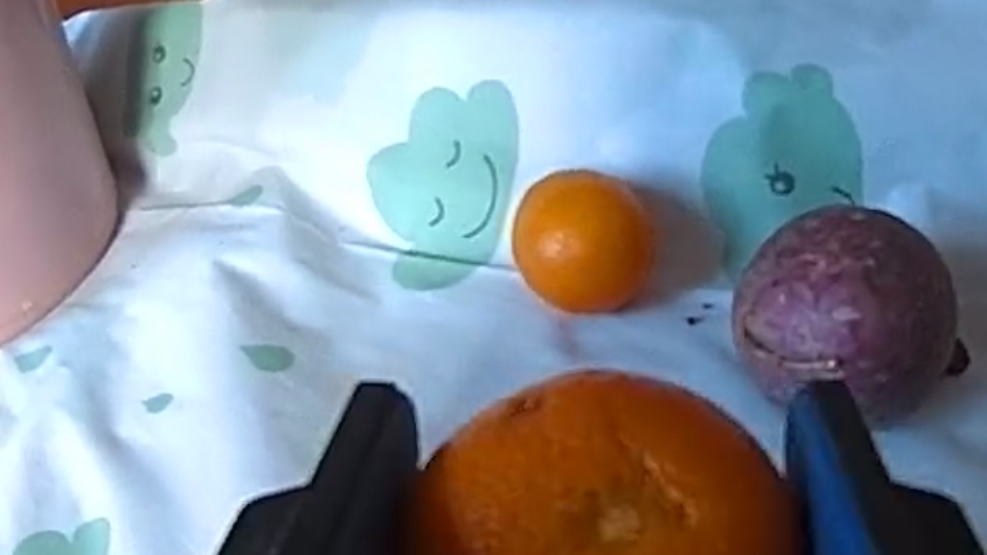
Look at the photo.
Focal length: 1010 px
Operator: Let's figure out how wide the small orange tangerine @ (581, 241) is. Give it in centimeters. Round it. Leave out the unit.
Robot: 4
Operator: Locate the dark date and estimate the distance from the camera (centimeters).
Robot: no dark date in view
Operator: Where in the image do you see the passion fruit, and how far from the camera (in centimeters)?
Robot: (840, 308), 21 centimetres
